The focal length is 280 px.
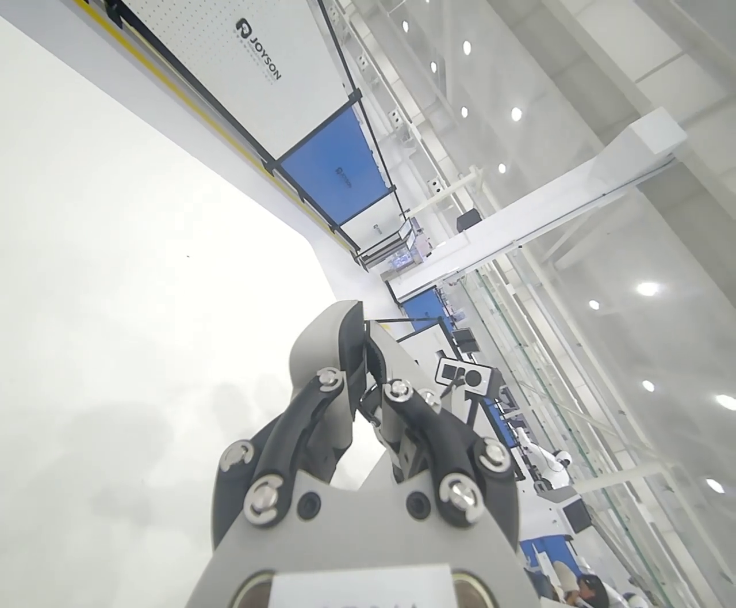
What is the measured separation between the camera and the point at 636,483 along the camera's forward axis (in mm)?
3273

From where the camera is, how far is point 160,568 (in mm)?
162

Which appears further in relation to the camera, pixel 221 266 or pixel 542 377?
pixel 542 377

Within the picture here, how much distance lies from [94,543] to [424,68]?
19.532 ft

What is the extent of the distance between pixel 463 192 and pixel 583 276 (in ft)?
6.81

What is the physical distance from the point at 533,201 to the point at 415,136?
242.4 centimetres

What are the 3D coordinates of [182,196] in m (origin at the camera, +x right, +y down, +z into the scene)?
(-0.244, -0.171, 0.357)

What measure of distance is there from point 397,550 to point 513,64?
13.710 ft

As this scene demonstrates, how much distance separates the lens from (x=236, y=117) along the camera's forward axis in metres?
1.75

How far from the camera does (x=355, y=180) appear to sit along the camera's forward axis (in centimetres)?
269.7

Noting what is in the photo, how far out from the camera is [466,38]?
314.2 centimetres

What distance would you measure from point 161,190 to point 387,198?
10.639 feet

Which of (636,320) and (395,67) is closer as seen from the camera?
(636,320)

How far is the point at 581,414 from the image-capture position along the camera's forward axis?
389.4 cm

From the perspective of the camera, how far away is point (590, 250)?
9.836 feet

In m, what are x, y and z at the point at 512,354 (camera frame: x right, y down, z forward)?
(2.624, 0.576, 4.551)

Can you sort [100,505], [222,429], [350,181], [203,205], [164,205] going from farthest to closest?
[350,181]
[203,205]
[164,205]
[222,429]
[100,505]

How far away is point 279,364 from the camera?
1.275 feet

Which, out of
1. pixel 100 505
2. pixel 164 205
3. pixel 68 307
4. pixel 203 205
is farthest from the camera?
pixel 203 205

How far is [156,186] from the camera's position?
1.058ft

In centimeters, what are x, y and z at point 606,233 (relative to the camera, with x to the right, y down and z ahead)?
(258.1, -92.0, 269.8)

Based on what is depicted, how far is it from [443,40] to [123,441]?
532.1 cm
